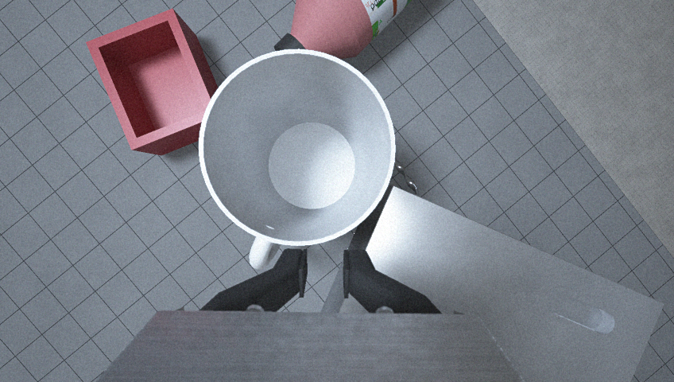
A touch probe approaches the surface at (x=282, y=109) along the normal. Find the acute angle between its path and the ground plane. 4 deg
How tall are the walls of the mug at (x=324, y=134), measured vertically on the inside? 11 centimeters
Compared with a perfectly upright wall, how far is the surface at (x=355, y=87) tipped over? 1 deg
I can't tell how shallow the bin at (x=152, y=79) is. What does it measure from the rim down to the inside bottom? 3 centimeters
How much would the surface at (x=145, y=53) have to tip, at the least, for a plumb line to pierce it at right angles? 89 deg
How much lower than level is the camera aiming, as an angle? 88 deg
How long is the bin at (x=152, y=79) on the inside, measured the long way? 7 centimeters
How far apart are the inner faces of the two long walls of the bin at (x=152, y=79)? 5 centimeters
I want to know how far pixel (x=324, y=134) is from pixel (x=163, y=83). 14 centimeters
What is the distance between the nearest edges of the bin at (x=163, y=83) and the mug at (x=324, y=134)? 3 centimeters
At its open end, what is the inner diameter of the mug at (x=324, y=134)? 9 centimeters
